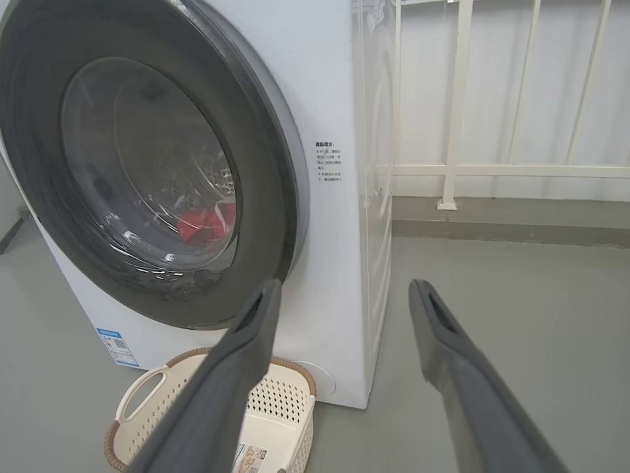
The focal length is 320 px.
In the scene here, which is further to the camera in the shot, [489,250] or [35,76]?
[489,250]

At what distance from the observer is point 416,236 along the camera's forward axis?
1.27 metres

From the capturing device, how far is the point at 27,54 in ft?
1.35

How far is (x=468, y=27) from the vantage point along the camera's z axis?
41.21 inches

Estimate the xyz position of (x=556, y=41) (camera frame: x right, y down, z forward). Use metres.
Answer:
(0.817, -0.666, 1.065)

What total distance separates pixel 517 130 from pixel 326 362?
1146 millimetres

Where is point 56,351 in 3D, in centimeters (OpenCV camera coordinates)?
(-70.9, 31.3, 87.7)

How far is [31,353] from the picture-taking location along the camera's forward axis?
87.5cm

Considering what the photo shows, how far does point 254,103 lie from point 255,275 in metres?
0.22

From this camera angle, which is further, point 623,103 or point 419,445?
point 623,103

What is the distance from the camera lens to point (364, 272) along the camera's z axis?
473 millimetres

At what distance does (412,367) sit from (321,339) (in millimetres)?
290

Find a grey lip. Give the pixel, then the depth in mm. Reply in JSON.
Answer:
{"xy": [302, 191], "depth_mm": 397}

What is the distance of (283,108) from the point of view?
0.37 metres

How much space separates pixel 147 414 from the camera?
1.758ft

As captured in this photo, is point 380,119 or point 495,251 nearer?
point 380,119

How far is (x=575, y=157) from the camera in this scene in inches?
45.46

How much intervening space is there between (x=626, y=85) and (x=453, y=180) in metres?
0.64
